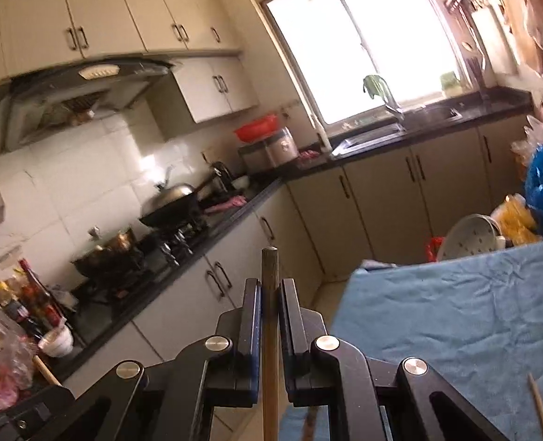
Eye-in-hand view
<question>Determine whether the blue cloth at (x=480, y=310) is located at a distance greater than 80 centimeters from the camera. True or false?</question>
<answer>false</answer>
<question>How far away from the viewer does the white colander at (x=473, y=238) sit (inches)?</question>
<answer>Somewhere near 28.1 inches.</answer>
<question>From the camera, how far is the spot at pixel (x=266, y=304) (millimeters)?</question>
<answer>Roughly 119 millimeters.</answer>
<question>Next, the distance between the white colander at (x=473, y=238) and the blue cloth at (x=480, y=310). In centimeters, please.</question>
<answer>Around 48.6 centimeters.</answer>
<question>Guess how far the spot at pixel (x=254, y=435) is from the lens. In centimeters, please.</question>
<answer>The spot at pixel (x=254, y=435) sits about 97.2 centimeters away.</answer>
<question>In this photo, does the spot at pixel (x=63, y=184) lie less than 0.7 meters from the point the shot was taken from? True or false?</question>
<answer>false</answer>
